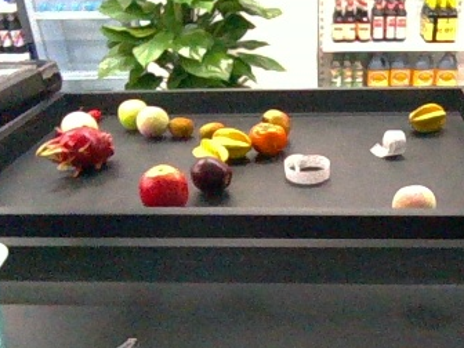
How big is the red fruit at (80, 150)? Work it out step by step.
Physical span: about 14.1 cm
Endpoints: (51, 159), (110, 141)
Span in pixels = sqrt((110 - 51)^2 + (159 - 141)^2) = 62 px
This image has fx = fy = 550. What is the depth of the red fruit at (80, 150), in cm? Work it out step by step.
Depth = focal length * physical span / span in pixels = 550 * 14.1 / 62 = 125.1 cm
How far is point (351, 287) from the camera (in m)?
0.852
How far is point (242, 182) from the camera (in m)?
1.180
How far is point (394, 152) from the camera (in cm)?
127.9
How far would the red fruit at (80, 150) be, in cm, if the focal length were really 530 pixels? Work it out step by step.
Depth = focal length * physical span / span in pixels = 530 * 14.1 / 62 = 120.5 cm
